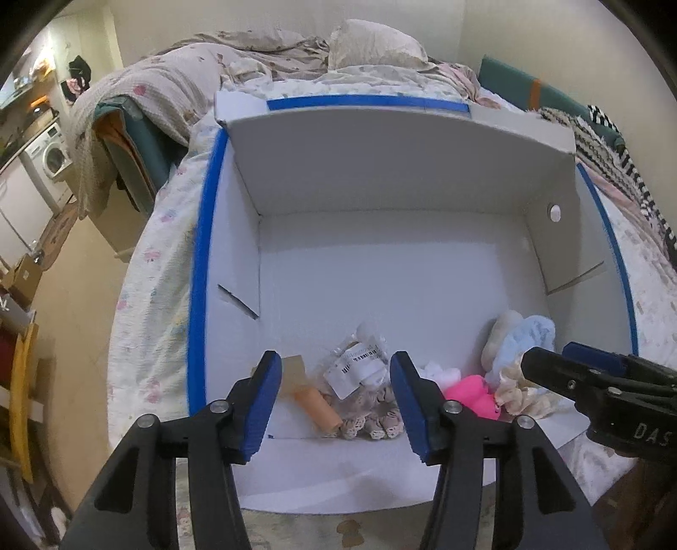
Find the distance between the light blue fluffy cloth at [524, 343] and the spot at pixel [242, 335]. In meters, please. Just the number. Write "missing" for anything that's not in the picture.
0.23

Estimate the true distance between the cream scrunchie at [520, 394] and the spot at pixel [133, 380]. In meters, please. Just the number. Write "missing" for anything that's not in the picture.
0.36

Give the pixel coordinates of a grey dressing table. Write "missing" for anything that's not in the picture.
missing

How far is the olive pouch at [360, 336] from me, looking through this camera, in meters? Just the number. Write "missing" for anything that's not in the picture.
missing

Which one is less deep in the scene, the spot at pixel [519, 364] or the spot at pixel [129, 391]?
spot at pixel [519, 364]

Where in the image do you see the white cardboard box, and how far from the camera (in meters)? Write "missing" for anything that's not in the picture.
[381, 186], 0.23 meters

